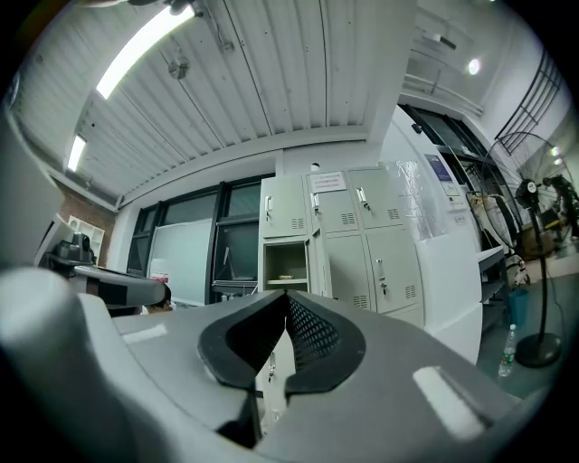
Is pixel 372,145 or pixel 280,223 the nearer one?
pixel 280,223
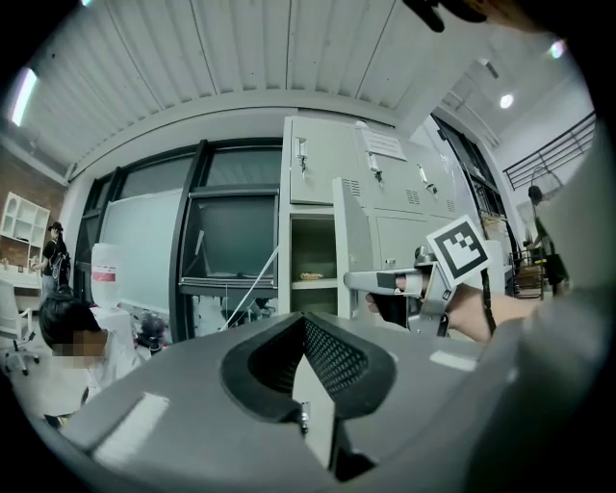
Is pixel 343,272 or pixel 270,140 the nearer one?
pixel 343,272
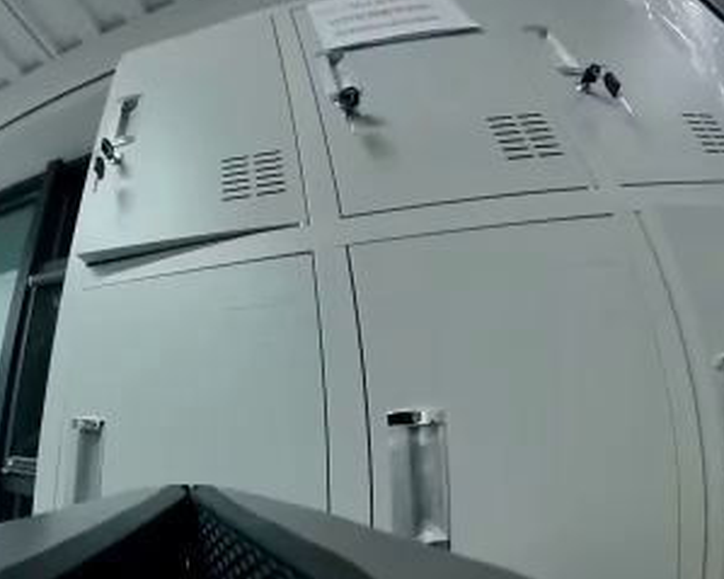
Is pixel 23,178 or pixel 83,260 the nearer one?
pixel 83,260
